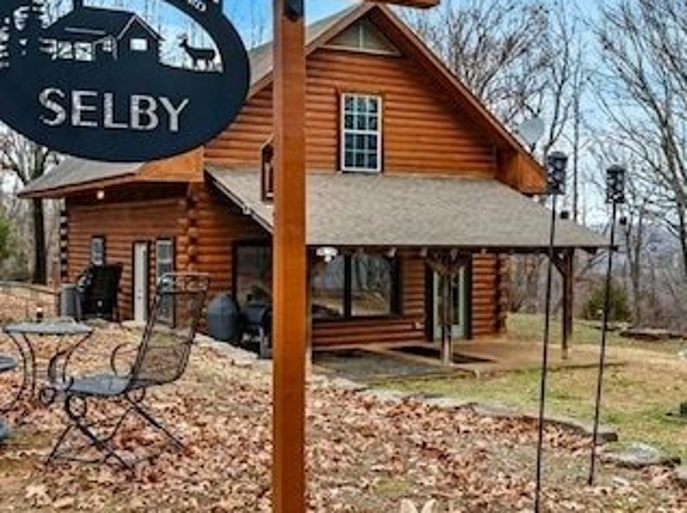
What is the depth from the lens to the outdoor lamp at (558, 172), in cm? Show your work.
Edge pixels: (556, 150), (556, 195)
Actual span across the view ≈ 28.9 cm
Span in pixels = 195 − 150 = 45 px
Focal length ≈ 850 px
Distance = focal length × actual span / span in pixels = 850 × 28.9 / 45 = 545.9 cm
